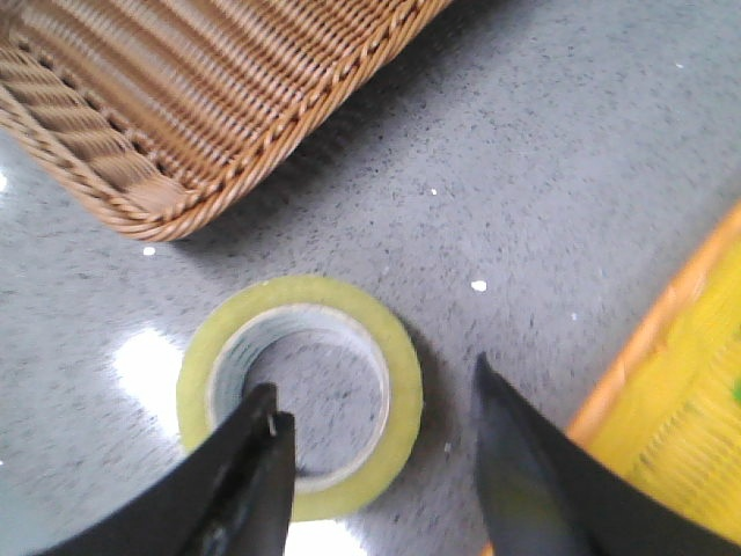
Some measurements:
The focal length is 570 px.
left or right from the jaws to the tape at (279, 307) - left
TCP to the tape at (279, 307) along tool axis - 143 millimeters
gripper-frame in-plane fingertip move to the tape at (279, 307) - 45 millimeters left / 41 millimeters down
